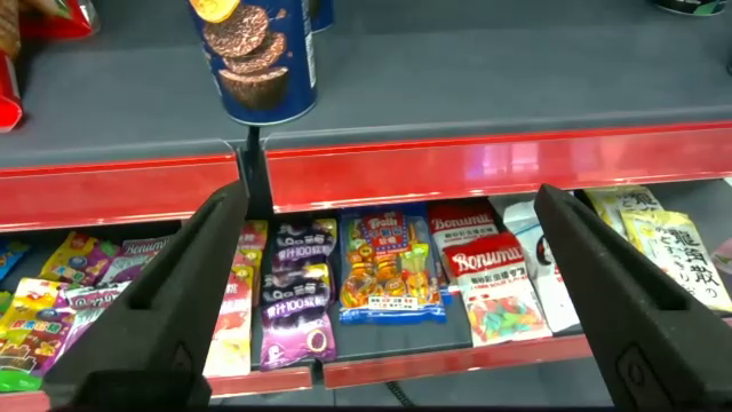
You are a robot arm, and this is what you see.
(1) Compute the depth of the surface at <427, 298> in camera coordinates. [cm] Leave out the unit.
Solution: 58.3
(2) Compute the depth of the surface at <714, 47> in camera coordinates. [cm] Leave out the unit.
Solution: 31.2
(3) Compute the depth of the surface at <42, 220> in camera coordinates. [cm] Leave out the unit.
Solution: 24.3
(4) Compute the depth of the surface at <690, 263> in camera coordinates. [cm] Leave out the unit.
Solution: 63.4
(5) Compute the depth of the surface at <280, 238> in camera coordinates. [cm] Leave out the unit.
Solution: 67.5
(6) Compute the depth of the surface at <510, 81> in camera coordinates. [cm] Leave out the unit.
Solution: 28.0
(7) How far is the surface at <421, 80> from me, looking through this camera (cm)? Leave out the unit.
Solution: 28.1
